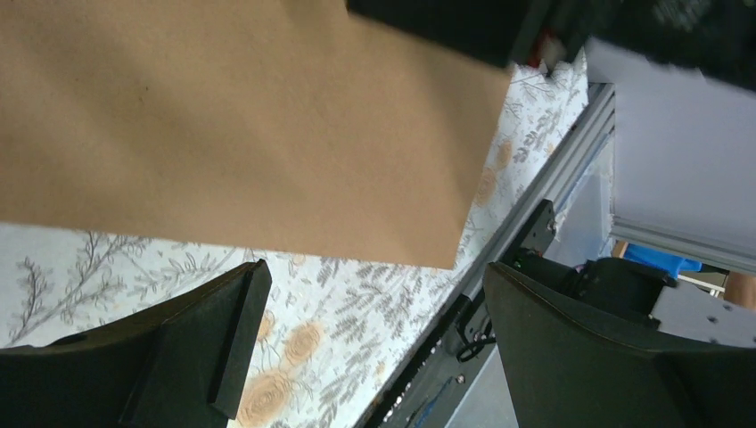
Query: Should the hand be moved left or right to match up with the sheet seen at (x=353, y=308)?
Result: Left for the sheet seen at (x=353, y=308).
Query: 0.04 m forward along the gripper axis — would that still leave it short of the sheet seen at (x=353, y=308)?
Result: yes
